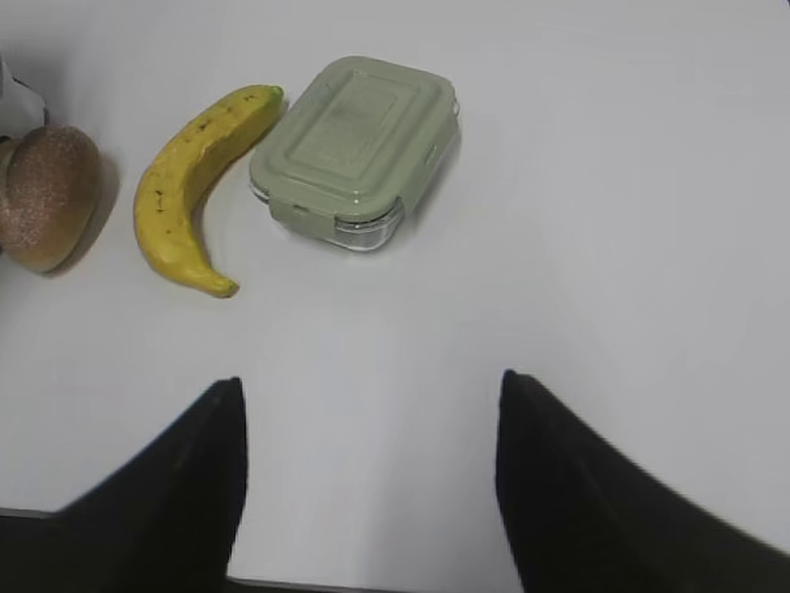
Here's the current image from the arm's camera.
- If the banana at (191, 189) is towed to the left on screen, is it being pulled toward the bread at (38, 194)?
- Yes
- After swapping the positions of the bread at (38, 194) and the banana at (191, 189) in an editor, which side of the banana at (191, 189) is the bread at (38, 194) on, left or right?
- Right
